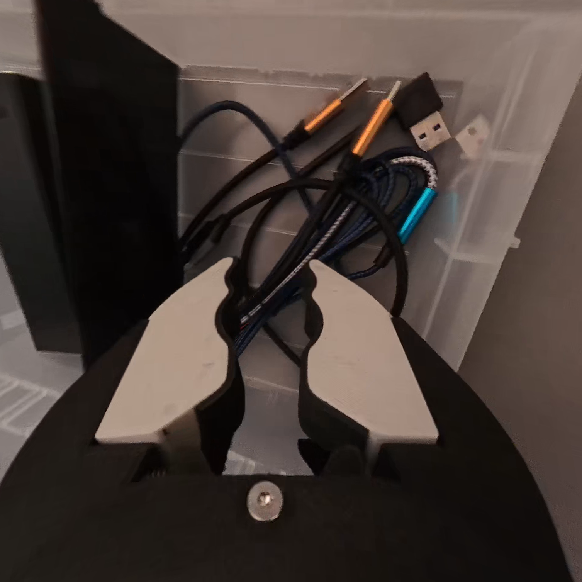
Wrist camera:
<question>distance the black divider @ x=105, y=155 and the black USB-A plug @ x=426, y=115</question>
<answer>130 millimetres</answer>
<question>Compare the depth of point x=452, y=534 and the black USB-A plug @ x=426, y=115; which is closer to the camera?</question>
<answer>point x=452, y=534</answer>
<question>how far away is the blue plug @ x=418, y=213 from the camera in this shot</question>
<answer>137 millimetres</answer>
